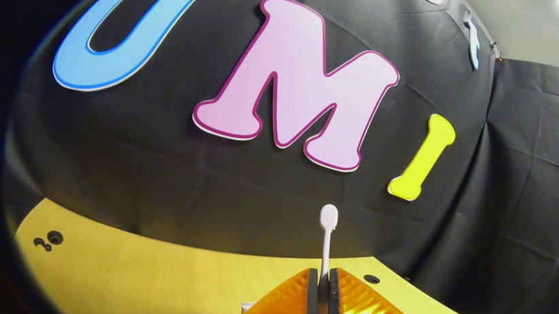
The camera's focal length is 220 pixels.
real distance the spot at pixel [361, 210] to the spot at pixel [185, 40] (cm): 57
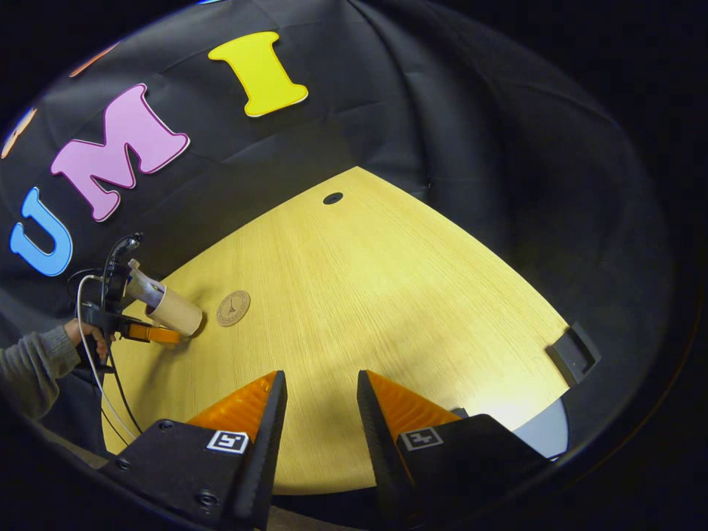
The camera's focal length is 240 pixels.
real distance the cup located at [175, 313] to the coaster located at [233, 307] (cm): 12
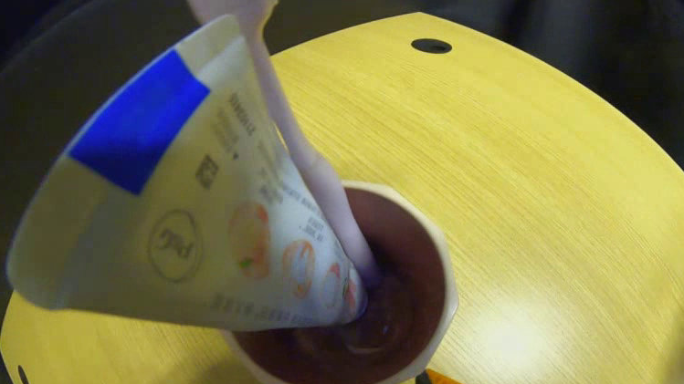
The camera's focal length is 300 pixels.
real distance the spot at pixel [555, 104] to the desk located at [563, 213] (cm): 17
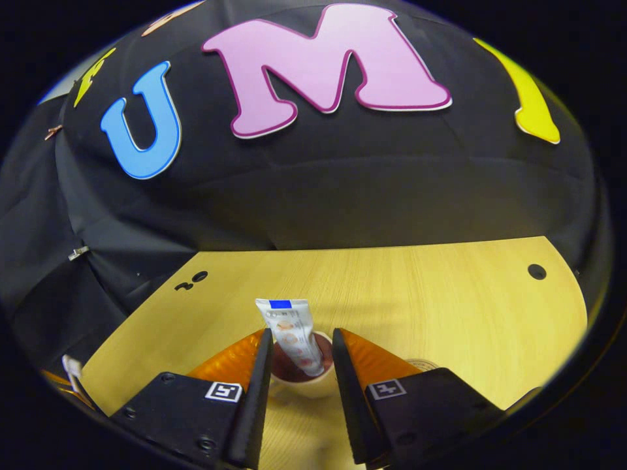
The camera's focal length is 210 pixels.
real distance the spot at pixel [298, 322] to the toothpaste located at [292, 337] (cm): 2
